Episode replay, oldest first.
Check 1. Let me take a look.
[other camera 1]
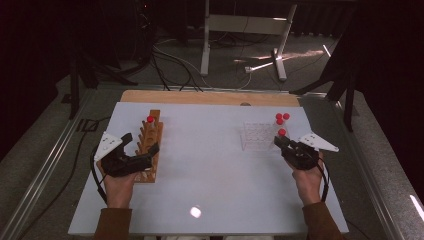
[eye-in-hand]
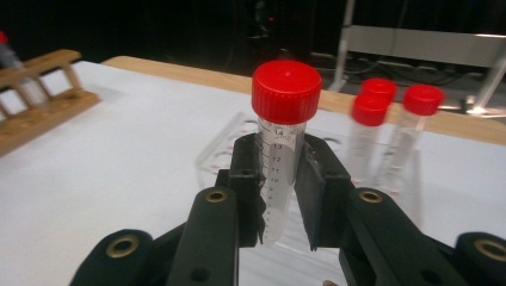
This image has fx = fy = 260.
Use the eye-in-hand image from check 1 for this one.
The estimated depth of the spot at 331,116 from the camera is 0.36m.
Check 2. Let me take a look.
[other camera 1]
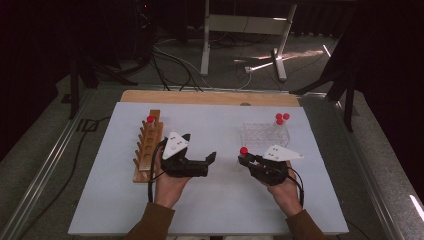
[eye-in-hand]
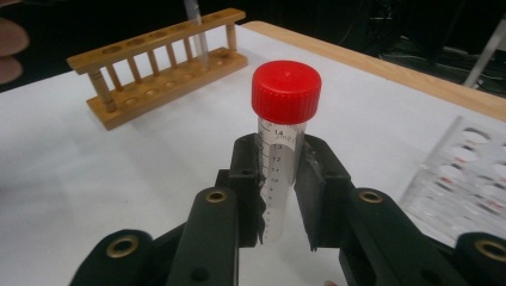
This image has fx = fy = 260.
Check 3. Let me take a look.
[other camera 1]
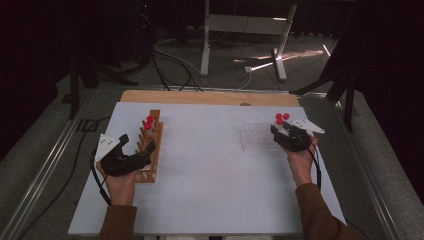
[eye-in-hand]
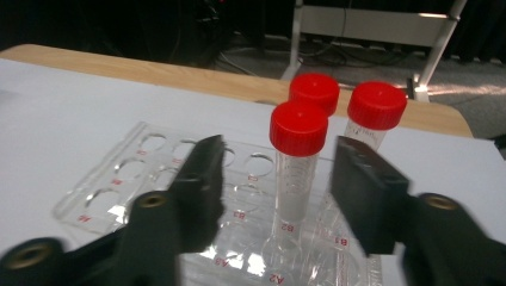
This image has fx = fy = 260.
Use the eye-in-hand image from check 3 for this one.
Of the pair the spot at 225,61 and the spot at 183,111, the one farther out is the spot at 225,61.
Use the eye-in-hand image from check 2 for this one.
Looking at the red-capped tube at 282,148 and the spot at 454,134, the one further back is the spot at 454,134.
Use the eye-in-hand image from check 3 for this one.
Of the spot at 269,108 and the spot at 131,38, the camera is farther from the spot at 131,38.
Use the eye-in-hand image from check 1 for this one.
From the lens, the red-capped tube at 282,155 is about 0.08m away.
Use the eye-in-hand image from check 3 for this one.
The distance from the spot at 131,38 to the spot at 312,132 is 1.59m.
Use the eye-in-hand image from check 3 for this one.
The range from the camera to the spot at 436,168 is 0.24m.
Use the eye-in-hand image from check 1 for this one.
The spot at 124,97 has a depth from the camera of 0.45m.
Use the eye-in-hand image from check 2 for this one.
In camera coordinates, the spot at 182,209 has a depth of 0.24m.
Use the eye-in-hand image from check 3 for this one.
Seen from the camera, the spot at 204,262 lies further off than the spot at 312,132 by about 0.03m.
